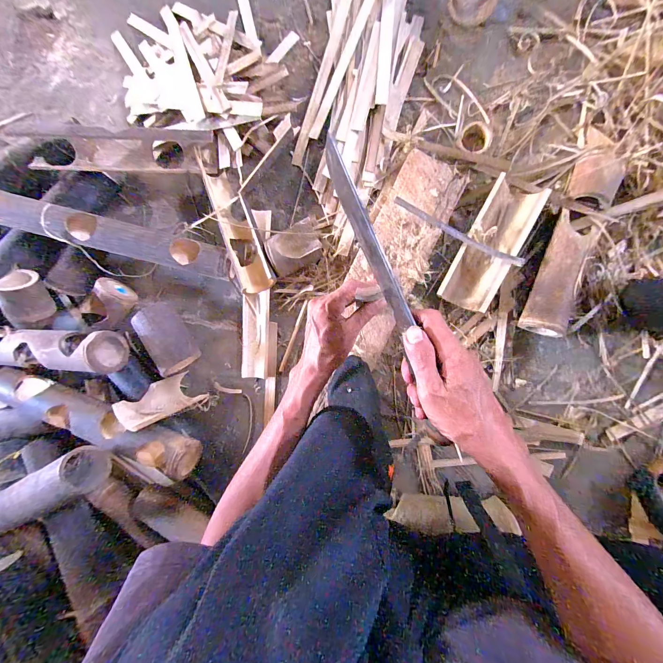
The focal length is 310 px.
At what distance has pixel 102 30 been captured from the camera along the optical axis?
699 mm

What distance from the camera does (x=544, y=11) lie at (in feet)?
1.828

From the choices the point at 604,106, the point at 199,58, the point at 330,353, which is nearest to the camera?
the point at 330,353

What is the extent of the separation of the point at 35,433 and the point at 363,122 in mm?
918

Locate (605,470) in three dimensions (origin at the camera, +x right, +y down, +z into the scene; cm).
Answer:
(48.3, 24.4, 53.7)

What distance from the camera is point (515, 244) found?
20.81 inches

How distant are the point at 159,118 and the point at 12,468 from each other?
0.810 metres

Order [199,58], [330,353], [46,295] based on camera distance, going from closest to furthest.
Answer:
1. [330,353]
2. [199,58]
3. [46,295]

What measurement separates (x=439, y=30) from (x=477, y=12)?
7.1 centimetres

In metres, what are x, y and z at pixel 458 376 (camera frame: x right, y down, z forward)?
(0.110, 0.039, 0.264)

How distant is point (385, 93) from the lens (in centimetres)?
56.8

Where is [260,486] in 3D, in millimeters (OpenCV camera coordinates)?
(-80, 175, 344)

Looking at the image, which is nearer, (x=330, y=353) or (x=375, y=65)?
(x=330, y=353)

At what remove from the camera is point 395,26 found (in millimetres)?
573

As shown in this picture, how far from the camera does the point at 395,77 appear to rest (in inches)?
22.88

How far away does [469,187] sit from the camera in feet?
1.890

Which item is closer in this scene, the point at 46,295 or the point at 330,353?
the point at 330,353

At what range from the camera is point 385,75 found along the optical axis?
0.569 meters

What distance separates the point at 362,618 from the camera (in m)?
0.294

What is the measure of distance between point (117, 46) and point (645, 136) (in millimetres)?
1039

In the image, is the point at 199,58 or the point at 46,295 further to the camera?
the point at 46,295

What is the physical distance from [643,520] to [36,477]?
1.037 meters

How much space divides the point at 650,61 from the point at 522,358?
1.699 feet
